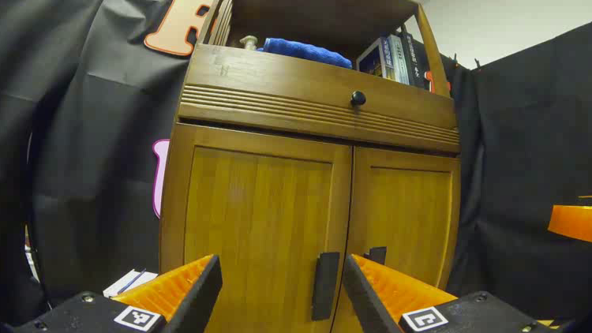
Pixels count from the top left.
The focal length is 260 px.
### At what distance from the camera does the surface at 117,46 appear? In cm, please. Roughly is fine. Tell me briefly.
The z-distance from the camera to the surface at 117,46 is 53 cm.

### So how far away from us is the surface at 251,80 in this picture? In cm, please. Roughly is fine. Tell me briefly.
The range from the camera to the surface at 251,80 is 36 cm.

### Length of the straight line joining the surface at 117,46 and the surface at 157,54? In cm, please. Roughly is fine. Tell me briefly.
The surface at 117,46 and the surface at 157,54 are 14 cm apart.

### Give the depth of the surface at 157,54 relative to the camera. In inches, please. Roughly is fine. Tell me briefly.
The surface at 157,54 lies at roughly 25 in from the camera.

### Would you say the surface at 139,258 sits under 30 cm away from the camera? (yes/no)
No.

